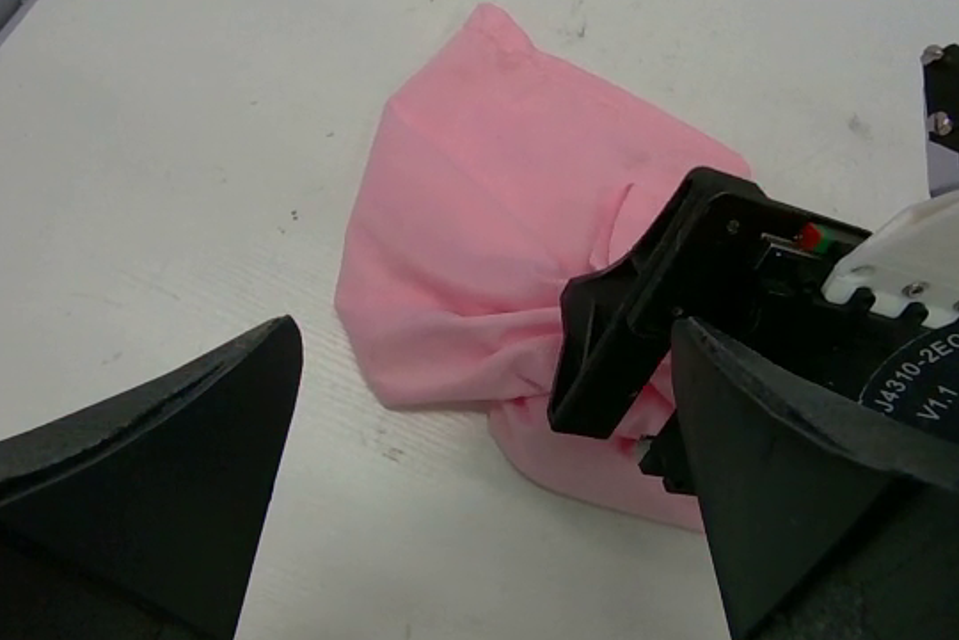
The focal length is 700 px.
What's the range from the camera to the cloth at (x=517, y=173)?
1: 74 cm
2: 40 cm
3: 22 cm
2
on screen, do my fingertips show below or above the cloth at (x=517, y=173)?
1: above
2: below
2
